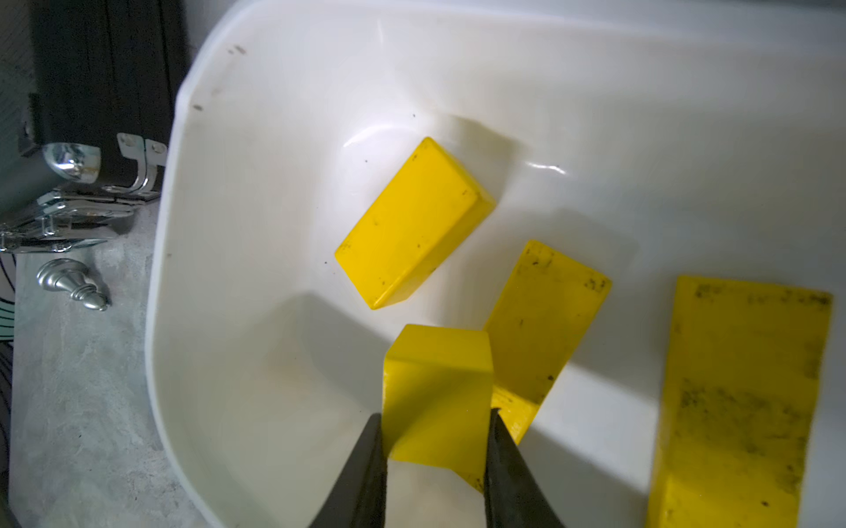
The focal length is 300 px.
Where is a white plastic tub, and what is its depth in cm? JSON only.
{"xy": [718, 185], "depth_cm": 8.6}
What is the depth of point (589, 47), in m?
0.062
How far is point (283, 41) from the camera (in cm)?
10.1
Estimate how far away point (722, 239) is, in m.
0.094
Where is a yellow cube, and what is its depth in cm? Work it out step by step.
Position in the image: (439, 367)
Endpoints: (383, 393), (489, 403)
Apparent size = √((489 - 383)² + (403 - 393)²) = 106 px
Real size ≈ 2.9 cm
Depth = focal length × real size / apparent size = 300 × 2.9 / 106 = 8.2 cm
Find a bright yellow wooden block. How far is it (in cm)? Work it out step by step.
Position in the image: (433, 204)
Endpoints: (353, 284), (463, 169)
Apparent size = √((463 - 353)² + (284 - 169)²) = 159 px
Real size ≈ 5.9 cm
Depth = focal length × real size / apparent size = 300 × 5.9 / 159 = 11.1 cm
